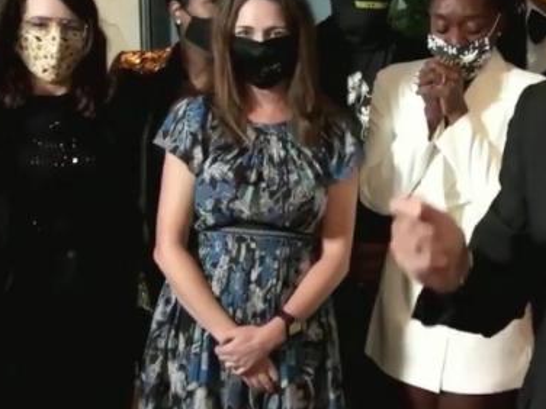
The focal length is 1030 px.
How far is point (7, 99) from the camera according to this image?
8.14ft

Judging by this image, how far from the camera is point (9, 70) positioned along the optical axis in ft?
8.24

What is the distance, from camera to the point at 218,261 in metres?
2.42

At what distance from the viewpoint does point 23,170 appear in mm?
2444

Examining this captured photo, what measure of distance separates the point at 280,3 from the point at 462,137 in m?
0.53

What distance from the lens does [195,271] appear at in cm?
240

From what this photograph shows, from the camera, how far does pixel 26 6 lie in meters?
2.50

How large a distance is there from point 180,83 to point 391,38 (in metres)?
0.60

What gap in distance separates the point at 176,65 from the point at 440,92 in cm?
79

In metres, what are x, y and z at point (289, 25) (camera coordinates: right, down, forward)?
(0.04, -0.41, 2.39)

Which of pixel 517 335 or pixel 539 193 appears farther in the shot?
pixel 517 335

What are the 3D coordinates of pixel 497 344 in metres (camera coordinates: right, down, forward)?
(0.53, 0.33, 2.39)

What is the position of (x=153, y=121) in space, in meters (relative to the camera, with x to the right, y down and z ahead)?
(-0.30, -0.21, 2.69)

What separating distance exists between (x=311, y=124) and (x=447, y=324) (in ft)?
3.17

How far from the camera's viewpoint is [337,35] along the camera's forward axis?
2.92m

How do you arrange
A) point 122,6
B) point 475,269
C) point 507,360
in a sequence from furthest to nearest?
point 122,6 > point 507,360 > point 475,269

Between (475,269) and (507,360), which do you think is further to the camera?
(507,360)

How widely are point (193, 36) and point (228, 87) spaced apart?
0.48 m

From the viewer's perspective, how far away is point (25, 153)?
2.45 metres

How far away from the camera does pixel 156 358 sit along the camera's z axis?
2460mm

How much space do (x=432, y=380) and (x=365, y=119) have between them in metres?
0.71

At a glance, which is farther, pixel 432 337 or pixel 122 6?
pixel 122 6

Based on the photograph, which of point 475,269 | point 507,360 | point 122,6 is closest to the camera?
point 475,269
